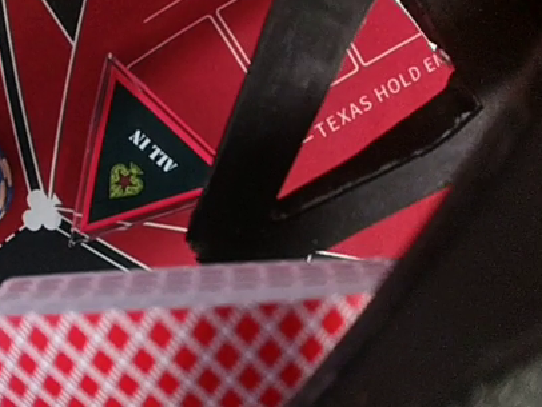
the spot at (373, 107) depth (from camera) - 7 inches
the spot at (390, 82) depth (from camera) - 7 inches
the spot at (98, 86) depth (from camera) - 6 inches
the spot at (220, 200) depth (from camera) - 3 inches
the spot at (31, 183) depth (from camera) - 6 inches
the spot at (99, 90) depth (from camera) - 6 inches
